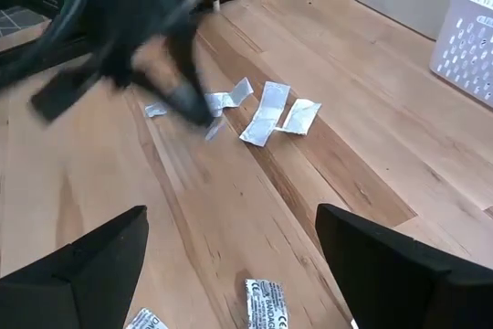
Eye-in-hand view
How do I reposition the tool tip sideways and up or down so it's aimed at the white perforated basket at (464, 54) in cm? Just the number. Count left and up as positive. [-23.8, 5.6]
Report the depth value at the white perforated basket. (Unit: cm) Just the number. 28.8
